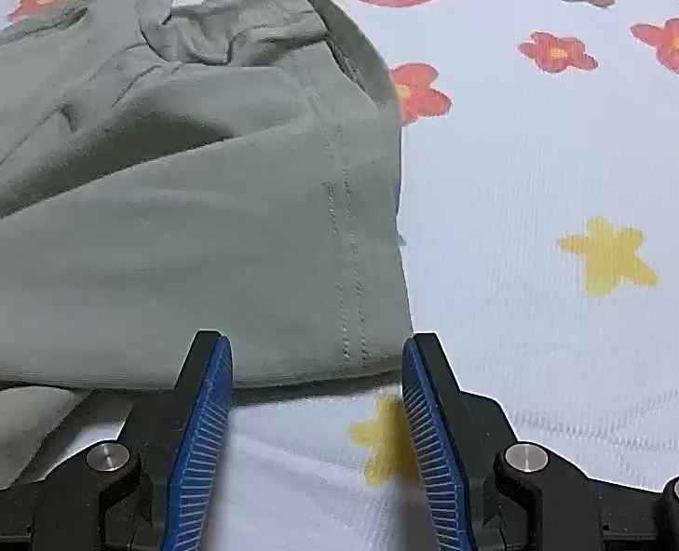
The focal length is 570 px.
<question>how far away is pixel (298, 403) from the camera in this shot
Round it. Say it as you would aloud.</question>
<answer>Sixteen centimetres</answer>
<question>I'm wondering how far pixel (298, 403) is from pixel (525, 330). Round it. Say it as you would aloud.</question>
<answer>Seven centimetres</answer>
<question>nearer the camera? pixel (671, 30) or pixel (427, 274)</question>
<answer>Pixel (427, 274)</answer>
<question>Looking at this photo, is pixel (160, 434) or pixel (387, 280) farther from where the picture was taken?</question>
<answer>Pixel (387, 280)</answer>
<question>Range to pixel (525, 330)? Round it. Say it as you would aloud.</question>
<answer>Eighteen centimetres</answer>
<question>So how far away from us is pixel (549, 303) in this picture? Round it. Say it as you would aloud.</question>
<answer>Eighteen centimetres</answer>
<question>Between pixel (671, 30) and pixel (387, 280), what's the distance? Round it. Say it as you would aloud.</question>
<answer>Twenty-six centimetres</answer>
